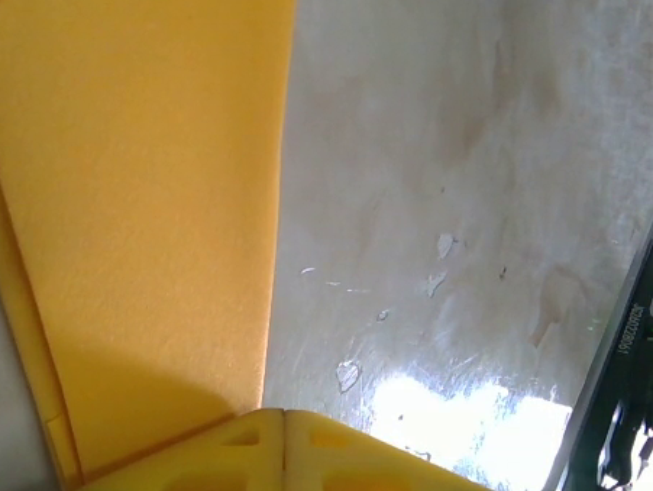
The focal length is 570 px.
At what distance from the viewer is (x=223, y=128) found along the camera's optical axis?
0.081 m

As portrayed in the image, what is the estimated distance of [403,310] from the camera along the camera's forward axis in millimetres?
134

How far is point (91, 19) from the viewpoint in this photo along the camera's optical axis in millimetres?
63

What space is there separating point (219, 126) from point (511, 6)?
0.123m

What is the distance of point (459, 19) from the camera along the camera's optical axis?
14.2 cm

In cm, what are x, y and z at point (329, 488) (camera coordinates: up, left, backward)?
(-3.1, 0.0, -7.3)

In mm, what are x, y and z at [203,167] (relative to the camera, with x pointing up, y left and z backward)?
(11, 17, -79)

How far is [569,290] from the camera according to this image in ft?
0.809

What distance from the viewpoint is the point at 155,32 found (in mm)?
70

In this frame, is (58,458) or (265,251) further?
(265,251)

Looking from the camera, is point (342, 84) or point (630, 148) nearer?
point (342, 84)

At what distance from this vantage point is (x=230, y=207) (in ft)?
0.277

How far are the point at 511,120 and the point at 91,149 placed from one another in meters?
0.142

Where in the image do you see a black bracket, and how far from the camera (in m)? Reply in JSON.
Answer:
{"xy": [643, 303], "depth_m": 0.356}

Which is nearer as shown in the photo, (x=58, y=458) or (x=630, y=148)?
(x=58, y=458)

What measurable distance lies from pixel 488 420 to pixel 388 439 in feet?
0.209

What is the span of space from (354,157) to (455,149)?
1.77 inches

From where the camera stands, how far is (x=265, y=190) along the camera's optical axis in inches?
3.55
